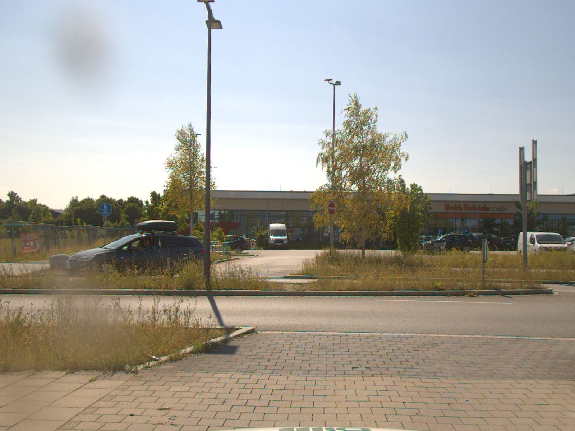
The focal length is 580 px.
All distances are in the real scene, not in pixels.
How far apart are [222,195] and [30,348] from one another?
63.0 meters

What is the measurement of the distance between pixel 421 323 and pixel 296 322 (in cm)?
219

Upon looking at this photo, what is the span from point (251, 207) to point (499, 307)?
62625 mm

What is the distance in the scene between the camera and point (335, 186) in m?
28.3

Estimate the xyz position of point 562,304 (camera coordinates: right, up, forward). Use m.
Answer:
(6.00, -1.85, 12.59)

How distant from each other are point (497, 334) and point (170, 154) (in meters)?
23.5

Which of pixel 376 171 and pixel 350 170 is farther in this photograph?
pixel 376 171

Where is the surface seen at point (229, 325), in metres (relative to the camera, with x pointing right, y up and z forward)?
(-0.99, -1.78, 9.89)

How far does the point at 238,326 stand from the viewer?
9.21 meters

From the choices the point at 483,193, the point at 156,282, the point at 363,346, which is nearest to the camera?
the point at 363,346

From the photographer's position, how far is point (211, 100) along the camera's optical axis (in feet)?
50.3

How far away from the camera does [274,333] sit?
356 inches

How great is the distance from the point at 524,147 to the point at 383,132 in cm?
888

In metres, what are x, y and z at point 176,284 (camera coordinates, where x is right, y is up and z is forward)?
(-2.74, -1.63, 14.34)

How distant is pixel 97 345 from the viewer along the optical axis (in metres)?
7.07

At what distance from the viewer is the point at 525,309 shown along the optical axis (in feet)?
39.2

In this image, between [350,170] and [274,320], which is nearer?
[274,320]

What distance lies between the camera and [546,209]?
75.0 m

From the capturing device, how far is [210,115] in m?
15.3

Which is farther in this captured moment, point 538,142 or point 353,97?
point 353,97

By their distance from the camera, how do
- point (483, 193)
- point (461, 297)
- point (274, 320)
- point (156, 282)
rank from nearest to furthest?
point (274, 320) < point (461, 297) < point (156, 282) < point (483, 193)

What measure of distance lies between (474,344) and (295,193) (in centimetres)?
6167

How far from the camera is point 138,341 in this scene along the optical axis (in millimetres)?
7285
